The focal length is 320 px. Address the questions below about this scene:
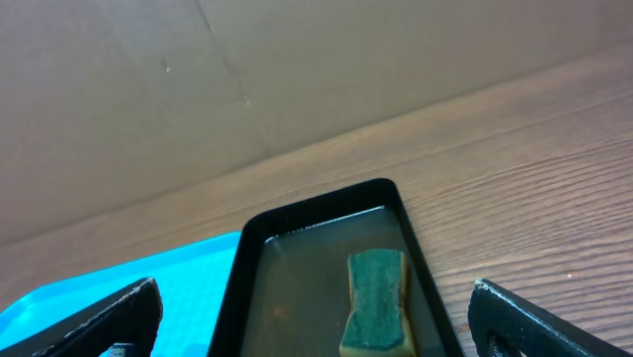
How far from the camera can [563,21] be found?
0.535m

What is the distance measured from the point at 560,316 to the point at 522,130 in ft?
0.918

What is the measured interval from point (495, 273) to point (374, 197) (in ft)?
0.494

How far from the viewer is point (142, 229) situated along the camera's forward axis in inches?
23.01

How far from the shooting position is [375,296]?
25.8 cm

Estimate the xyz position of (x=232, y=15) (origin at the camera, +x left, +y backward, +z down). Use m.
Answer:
(0.139, -0.524, -0.268)

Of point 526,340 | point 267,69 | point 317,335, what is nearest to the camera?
point 526,340

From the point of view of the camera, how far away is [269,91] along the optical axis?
59.3 centimetres

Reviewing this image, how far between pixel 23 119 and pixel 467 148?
787 millimetres

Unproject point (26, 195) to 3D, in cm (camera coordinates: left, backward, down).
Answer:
(63.9, -69.6, 3.7)

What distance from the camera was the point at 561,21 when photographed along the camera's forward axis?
53.5 centimetres

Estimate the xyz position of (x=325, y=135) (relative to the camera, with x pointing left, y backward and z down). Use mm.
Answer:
(-17, -641, -85)

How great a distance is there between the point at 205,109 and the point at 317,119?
0.213m

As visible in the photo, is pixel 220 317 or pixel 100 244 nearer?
pixel 220 317

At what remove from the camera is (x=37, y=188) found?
687 mm

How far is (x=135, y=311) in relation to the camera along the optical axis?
82mm

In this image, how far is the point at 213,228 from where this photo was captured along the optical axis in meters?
0.499

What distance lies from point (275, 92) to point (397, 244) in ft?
1.247

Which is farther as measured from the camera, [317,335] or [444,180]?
[444,180]

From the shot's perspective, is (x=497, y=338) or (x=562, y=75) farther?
(x=562, y=75)

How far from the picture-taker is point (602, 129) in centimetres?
37.8

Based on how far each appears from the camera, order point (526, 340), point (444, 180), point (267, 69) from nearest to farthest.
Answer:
point (526, 340) < point (444, 180) < point (267, 69)

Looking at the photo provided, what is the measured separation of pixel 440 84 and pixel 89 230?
0.764 metres
